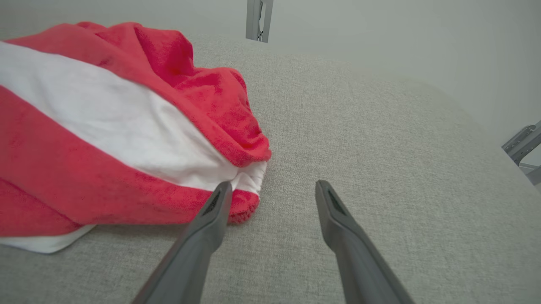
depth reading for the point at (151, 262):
10.3 cm
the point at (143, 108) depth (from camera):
10.0 cm
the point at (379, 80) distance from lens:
30.9 cm
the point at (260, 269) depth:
10.7 cm
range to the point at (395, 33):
54.9 cm
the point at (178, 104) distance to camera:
9.9 cm
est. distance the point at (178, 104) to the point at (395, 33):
66.2 cm
